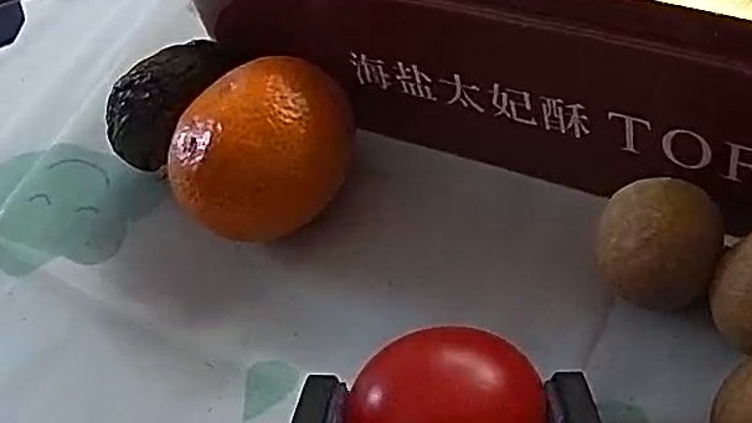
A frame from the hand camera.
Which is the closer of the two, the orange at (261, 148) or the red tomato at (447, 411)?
the red tomato
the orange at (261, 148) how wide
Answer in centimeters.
~4.0 cm
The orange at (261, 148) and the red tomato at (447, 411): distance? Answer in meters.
~0.067 m
